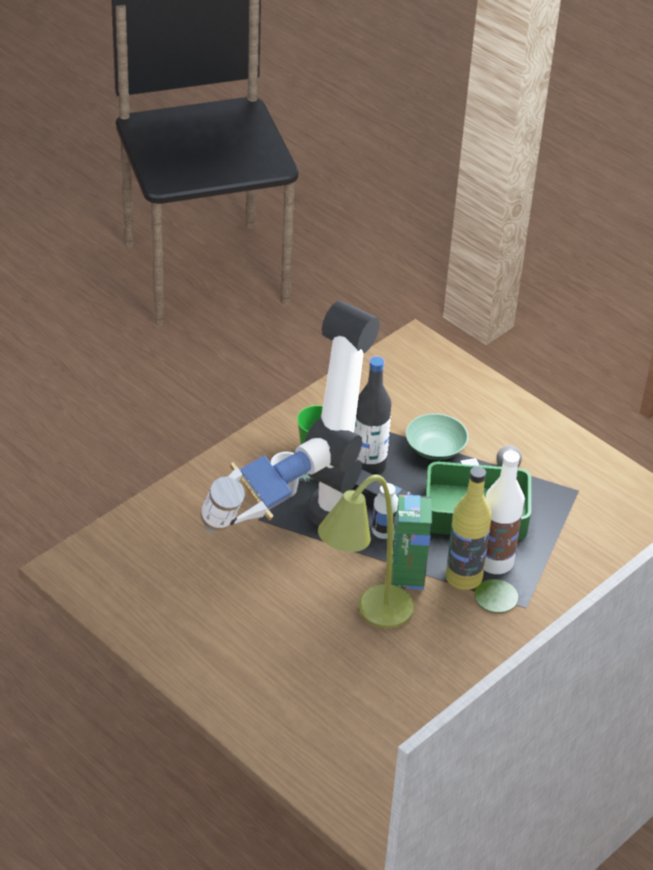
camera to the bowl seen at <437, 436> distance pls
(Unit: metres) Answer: 4.18 m
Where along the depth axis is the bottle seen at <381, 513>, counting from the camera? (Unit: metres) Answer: 3.90 m
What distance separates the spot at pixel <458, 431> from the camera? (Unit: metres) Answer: 4.16 m
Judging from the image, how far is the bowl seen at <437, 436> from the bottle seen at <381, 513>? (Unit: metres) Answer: 0.35 m
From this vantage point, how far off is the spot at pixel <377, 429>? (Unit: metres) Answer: 3.98 m
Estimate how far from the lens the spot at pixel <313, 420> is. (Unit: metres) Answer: 4.10 m
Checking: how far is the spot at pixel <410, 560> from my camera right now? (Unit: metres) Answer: 3.79 m
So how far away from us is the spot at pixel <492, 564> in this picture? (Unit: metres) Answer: 3.87 m
